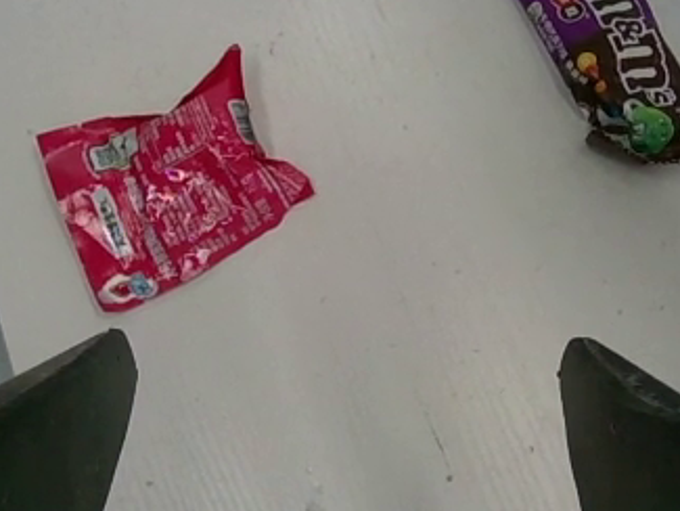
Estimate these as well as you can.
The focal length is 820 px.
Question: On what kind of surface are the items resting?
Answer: A whitish, lightly marked flat surface

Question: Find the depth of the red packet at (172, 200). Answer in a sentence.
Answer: It's roughly 35.6 cm from the lens.

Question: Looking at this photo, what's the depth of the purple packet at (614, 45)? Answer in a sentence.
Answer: The purple packet at (614, 45) sits about 34.5 cm away.

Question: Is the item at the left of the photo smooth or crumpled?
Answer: It is crumpled, with visible creases across its surface.

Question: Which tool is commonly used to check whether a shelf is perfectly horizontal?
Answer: A spirit level

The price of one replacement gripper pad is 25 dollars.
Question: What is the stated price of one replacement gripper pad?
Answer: 25 dollars

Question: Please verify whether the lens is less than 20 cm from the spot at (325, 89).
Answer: No.

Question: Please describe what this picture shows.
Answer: The picture shows a crumpled red packet and part of a dark M&M's packet on a pale surface, with two dark gripper fingers at the lower edges.

